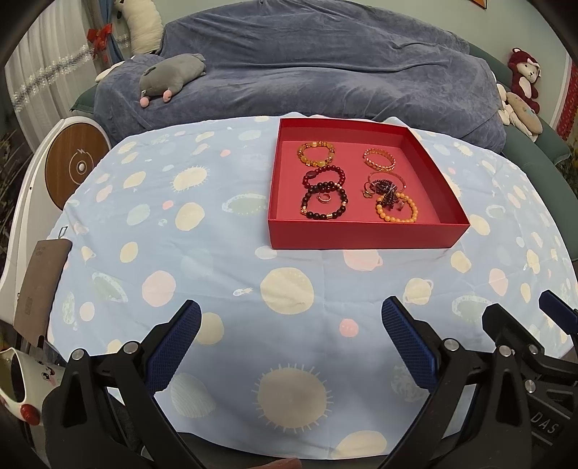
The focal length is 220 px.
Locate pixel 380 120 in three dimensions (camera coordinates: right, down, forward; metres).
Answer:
(0.382, -0.480, 0.789)

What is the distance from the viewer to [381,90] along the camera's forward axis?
75.4 centimetres

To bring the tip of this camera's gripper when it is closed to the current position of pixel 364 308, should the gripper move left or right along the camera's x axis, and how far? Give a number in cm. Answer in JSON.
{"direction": "right", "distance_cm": 7.5}

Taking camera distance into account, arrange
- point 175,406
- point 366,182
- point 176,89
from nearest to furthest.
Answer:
1. point 175,406
2. point 366,182
3. point 176,89

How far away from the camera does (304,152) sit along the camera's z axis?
1.183ft

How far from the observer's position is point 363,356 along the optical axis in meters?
0.18

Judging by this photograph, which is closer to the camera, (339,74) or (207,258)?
(207,258)

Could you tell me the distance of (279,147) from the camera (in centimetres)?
30.4

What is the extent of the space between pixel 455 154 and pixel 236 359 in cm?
57.2

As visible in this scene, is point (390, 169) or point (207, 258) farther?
point (390, 169)

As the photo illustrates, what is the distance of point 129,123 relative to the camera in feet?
2.59

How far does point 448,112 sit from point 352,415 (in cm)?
116.1

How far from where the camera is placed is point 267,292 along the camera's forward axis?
21.7 cm

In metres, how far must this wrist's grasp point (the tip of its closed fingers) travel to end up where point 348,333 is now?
0.10

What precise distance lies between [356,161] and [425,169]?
119mm

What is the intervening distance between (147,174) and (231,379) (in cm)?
37.9

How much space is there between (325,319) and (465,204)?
1.021 ft

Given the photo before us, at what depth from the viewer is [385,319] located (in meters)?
0.10

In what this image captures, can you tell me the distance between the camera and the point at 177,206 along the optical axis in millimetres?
294

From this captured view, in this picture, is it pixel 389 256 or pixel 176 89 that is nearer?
pixel 389 256

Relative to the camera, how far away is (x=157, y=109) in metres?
0.78

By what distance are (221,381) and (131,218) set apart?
272mm

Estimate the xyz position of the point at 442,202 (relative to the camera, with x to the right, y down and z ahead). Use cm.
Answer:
(21.8, -4.6, 26.0)

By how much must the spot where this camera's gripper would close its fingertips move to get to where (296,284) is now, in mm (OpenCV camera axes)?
(7, 16, 92)

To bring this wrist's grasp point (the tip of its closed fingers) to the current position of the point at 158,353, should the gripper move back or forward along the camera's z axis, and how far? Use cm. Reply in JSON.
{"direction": "back", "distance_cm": 6.7}

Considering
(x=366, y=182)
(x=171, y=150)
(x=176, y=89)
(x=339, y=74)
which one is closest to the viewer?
(x=366, y=182)

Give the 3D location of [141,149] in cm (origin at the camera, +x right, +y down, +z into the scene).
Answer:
(-35.4, -20.2, 41.6)
